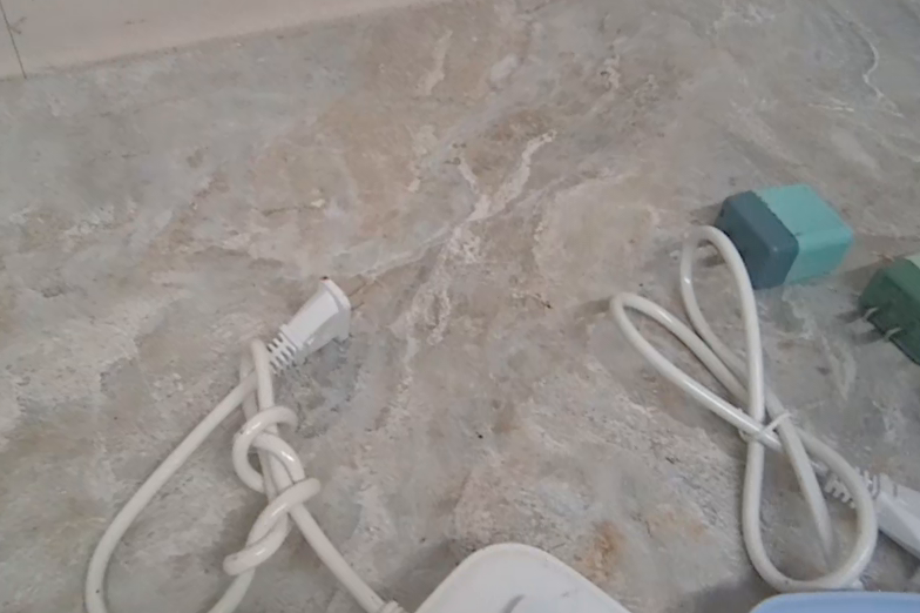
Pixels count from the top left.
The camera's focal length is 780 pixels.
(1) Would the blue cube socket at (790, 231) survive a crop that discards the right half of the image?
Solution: no
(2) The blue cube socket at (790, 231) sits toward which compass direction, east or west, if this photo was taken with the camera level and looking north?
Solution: east
